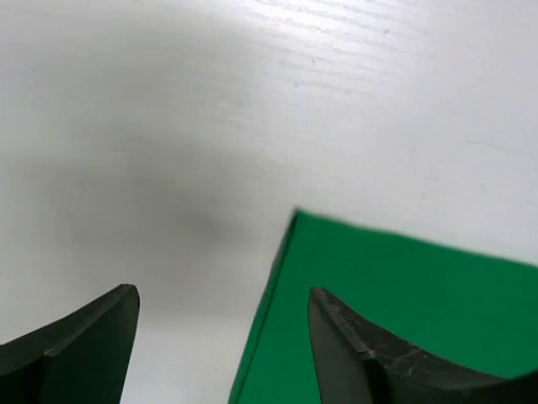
Tell me the sideways distance I'd have to cover to line up with the green cloth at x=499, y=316. Use inches. Roughly is fine. Number only. Positive means right. Answer: +7
In gripper-forward terms, how far away is the green cloth from the tips? Use inches. Roughly is fine. Number only. Answer: 2
